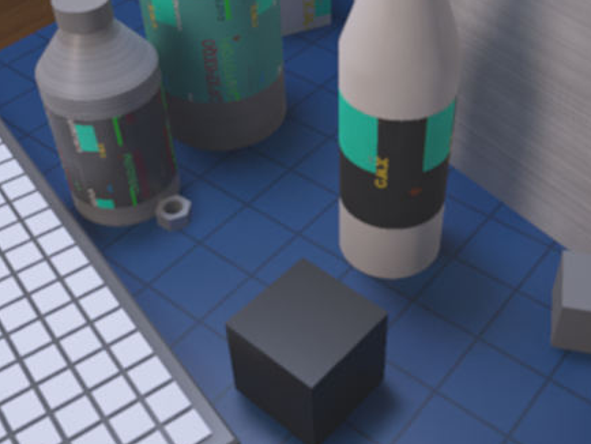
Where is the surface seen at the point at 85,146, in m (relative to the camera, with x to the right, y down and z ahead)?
(-0.118, -0.043, 0.465)

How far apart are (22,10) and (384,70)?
45.6cm

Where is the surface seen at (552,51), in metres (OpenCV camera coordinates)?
(0.133, -0.089, 0.418)

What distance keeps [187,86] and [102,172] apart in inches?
3.30

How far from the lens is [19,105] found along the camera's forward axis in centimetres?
60.0

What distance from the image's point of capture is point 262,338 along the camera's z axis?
1.237ft

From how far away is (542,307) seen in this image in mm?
450

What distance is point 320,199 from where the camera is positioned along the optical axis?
518mm

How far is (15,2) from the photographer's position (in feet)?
2.32

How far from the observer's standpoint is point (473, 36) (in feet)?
1.51

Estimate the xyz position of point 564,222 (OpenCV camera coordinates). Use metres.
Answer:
(0.157, 0.000, 0.472)

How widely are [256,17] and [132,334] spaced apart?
0.20m

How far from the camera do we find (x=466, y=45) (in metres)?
0.47

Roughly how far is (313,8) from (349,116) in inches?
10.59

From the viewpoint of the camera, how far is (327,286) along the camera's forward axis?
39.7 cm

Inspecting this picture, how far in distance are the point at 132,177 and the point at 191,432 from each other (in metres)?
0.16

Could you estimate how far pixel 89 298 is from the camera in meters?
0.45
